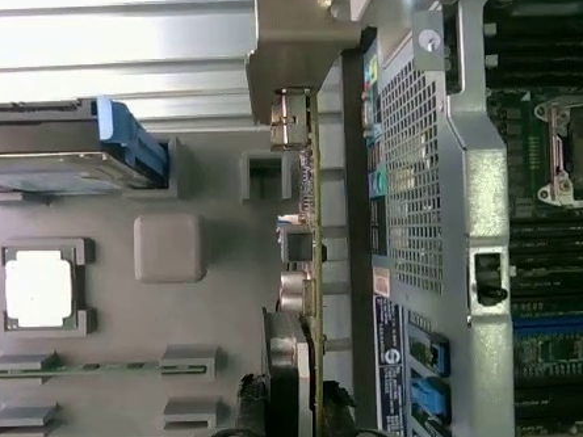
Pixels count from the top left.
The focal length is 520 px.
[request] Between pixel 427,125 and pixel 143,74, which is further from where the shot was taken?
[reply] Pixel 143,74.
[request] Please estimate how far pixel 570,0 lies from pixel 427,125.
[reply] 7.5 inches.
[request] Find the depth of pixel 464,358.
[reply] 8.0 inches.
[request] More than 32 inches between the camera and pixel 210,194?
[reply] No.
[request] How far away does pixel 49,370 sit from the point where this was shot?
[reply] 12.4 inches.
